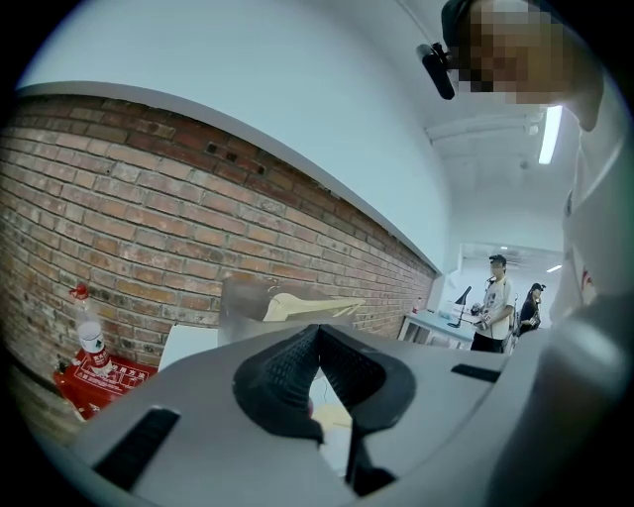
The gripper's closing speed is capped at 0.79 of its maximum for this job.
Please tell me the depth of the container at pixel x=249, y=298 as seen from the camera. [centimeters] A rough figure will do. Digits only. 53
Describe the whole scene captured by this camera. A wide fisheye view looks out over a grey gripper with dark, textured jaws in an indoor room. A brick wall with a white upper section runs along the left, with a bottle and a red box near its base. A person with a pixelated face leans in at the upper right, and other people stand by a table in the background.
I'd like the distance from the camera to the point at x=337, y=253. [centimeters] A rough figure will do. Digits only. 78
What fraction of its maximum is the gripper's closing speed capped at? 0.79 of its maximum
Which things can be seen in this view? A gripper with black jaws, a brick wall, a clear bottle with a red cap, a red box, a translucent bin holding pale yellow items, tables and several people.
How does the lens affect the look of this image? The fisheye lens bends straight lines into curves and leaves the corners dark.
